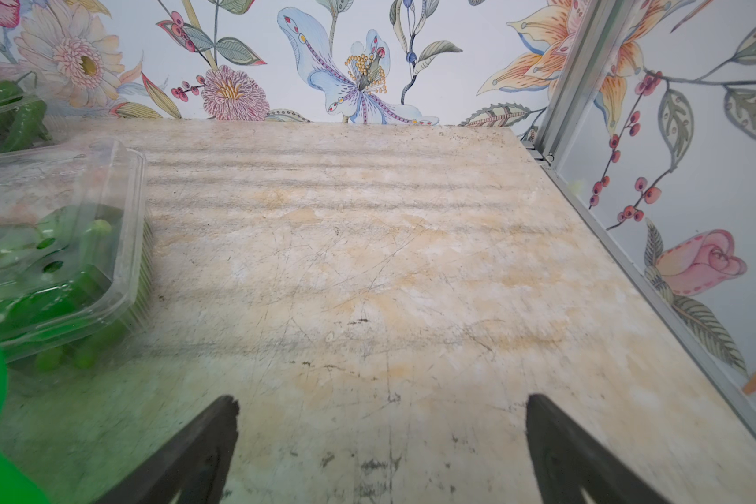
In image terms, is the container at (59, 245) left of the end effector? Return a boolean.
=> True
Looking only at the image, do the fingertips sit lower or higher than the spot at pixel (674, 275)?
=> Lower
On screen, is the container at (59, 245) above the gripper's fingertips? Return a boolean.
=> True
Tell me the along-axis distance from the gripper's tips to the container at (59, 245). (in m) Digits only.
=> 0.086
